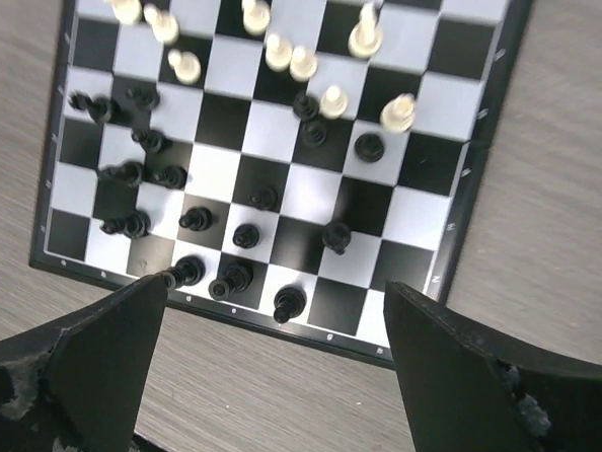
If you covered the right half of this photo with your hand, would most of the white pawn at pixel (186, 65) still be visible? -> yes
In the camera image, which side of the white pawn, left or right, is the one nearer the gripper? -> right
